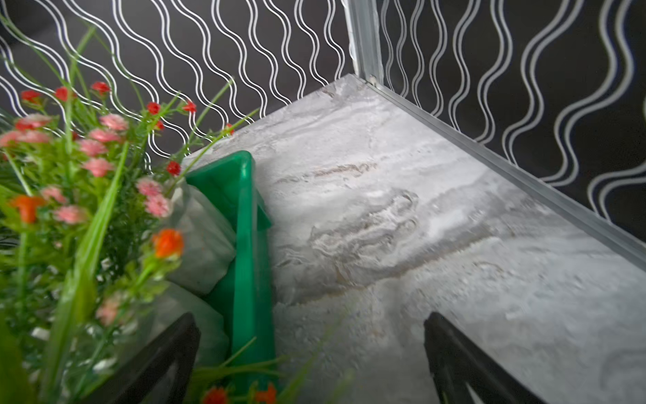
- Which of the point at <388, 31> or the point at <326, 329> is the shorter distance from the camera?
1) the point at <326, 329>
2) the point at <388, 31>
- 1
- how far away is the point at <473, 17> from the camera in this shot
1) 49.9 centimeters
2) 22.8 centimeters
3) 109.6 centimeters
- 2
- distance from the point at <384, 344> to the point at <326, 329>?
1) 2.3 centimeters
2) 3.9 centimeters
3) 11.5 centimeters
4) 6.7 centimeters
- 2
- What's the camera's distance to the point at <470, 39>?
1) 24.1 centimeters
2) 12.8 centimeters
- 1
